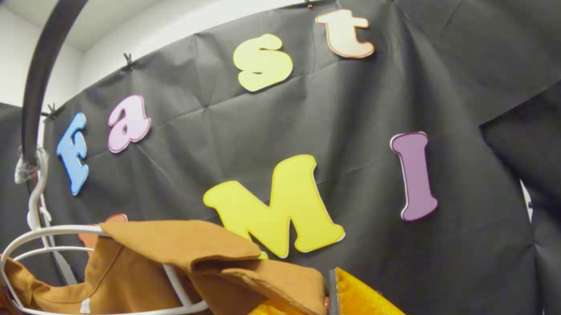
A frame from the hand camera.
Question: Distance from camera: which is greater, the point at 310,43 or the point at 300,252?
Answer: the point at 310,43

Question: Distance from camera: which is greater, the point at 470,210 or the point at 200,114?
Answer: the point at 200,114

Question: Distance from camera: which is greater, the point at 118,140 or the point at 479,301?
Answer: the point at 118,140

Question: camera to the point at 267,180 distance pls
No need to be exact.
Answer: 0.75 m

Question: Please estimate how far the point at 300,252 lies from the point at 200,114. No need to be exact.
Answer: 0.60 m

